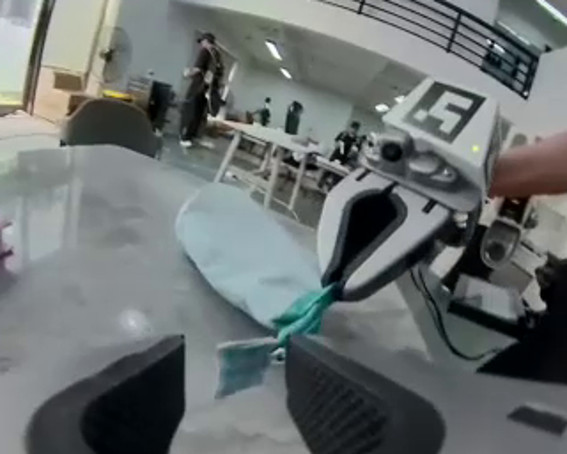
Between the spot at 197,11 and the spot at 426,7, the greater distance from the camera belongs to the spot at 197,11.
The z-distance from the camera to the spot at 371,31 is 336.3 cm.
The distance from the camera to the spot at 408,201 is 20.3 cm.
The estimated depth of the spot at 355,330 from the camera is 28.5 cm.
